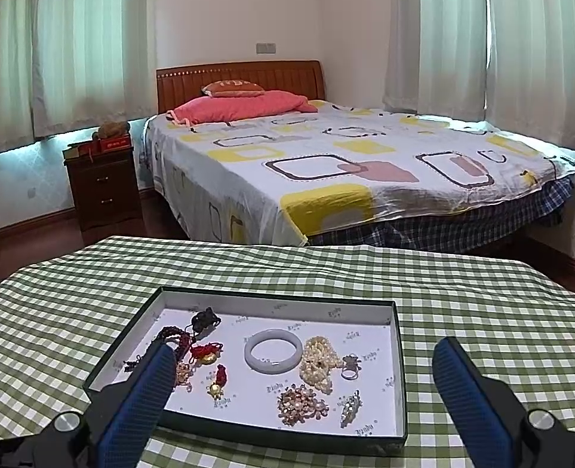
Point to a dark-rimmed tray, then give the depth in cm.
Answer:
(249,437), 29.6 cm

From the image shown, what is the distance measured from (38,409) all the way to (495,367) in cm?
55.3

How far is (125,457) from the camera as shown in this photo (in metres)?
0.07

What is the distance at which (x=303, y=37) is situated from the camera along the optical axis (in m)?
2.79

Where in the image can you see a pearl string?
(319,362)

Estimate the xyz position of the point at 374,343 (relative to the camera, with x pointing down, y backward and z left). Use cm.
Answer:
(13.5, -42.9, -10.6)

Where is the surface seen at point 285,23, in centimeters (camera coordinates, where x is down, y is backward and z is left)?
(-174.9, -268.1, 3.5)

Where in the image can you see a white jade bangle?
(273, 348)

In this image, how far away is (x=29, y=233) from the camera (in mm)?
2185

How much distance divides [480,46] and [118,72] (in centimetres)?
226.0

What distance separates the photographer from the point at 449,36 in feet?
5.38

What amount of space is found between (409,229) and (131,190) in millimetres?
1897

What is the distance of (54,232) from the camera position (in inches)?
86.01

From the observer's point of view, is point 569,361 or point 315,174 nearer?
point 569,361

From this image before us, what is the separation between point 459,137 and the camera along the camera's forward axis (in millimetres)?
1484

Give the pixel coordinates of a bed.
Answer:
(344, 168)

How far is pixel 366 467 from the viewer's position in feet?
0.90

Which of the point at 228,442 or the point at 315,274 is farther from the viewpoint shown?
the point at 315,274

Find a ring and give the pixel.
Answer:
[350,366]

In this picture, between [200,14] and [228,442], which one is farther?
[200,14]

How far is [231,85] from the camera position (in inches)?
90.51

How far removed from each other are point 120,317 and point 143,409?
18.46 inches
